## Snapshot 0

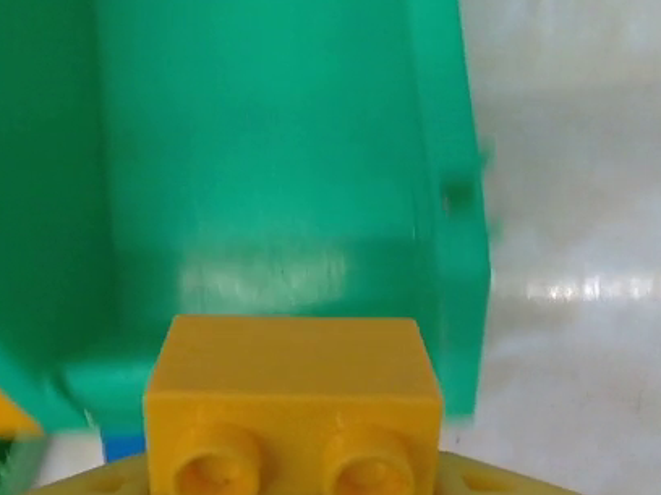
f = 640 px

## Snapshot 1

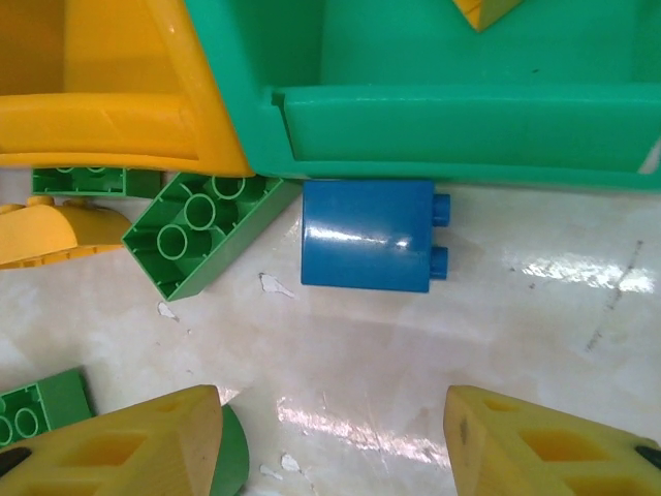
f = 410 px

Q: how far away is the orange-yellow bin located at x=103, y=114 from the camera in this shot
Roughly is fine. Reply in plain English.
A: Depth: 13 cm.
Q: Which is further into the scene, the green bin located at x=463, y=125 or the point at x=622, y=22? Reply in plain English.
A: The point at x=622, y=22 is deeper.
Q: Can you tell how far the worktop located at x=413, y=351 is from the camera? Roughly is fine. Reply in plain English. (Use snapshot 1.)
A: Close to 15 cm.
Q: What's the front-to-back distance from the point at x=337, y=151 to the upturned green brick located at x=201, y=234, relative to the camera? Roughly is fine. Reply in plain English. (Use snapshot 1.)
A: 4 cm behind.
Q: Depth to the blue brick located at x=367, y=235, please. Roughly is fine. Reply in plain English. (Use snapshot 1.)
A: Approximately 12 cm.
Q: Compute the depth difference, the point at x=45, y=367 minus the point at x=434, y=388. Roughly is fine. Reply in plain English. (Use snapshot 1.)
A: Depth difference is 5 cm.
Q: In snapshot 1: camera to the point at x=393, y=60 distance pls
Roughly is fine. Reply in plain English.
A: Looks like 14 cm.
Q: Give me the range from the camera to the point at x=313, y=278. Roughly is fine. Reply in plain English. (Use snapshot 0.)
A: 20 cm, roughly.
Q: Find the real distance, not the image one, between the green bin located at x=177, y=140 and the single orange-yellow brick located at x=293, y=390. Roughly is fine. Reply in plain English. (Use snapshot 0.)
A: I get 15 cm.
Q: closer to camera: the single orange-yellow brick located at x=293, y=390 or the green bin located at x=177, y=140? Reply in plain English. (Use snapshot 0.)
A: It's the single orange-yellow brick.
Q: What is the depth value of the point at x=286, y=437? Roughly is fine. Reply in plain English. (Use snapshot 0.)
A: That's 7 cm.
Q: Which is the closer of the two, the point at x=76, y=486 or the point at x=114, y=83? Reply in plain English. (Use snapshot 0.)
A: The point at x=76, y=486 is the nearer one.
